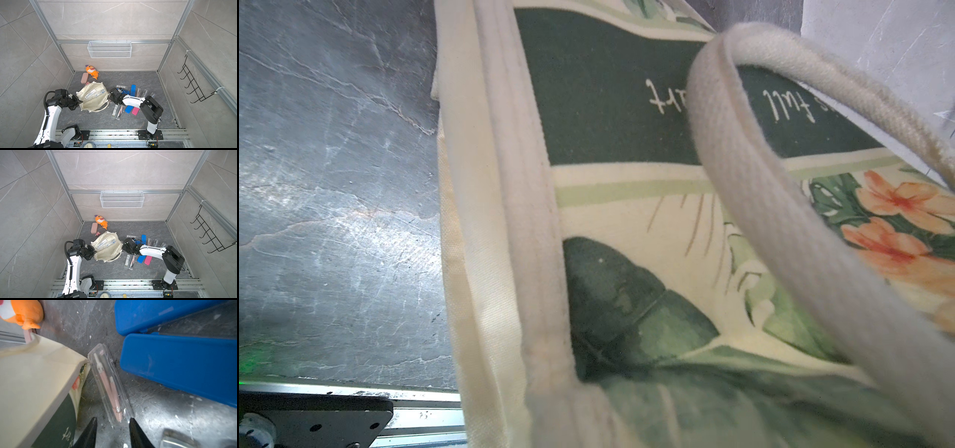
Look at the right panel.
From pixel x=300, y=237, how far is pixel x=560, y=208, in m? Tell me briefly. Straight line: 0.192 m.
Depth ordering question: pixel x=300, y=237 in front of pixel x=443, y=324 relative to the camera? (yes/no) yes
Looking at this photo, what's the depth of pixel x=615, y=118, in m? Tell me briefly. 0.083 m or so.
